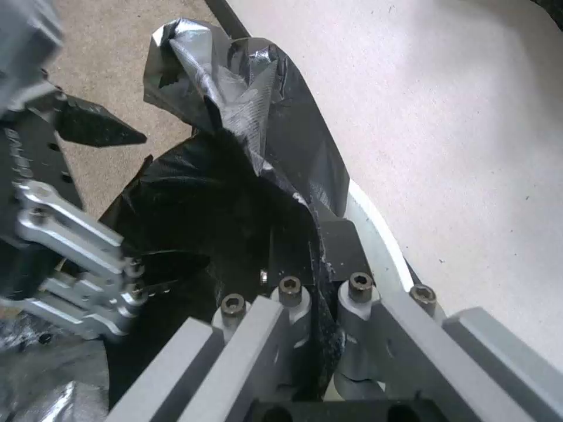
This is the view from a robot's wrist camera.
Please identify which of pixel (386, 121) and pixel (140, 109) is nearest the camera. pixel (386, 121)
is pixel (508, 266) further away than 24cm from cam yes
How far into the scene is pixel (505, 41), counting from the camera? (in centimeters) 35.1cm
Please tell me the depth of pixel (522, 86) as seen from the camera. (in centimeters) 35.2cm
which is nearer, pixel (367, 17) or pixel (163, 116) pixel (367, 17)
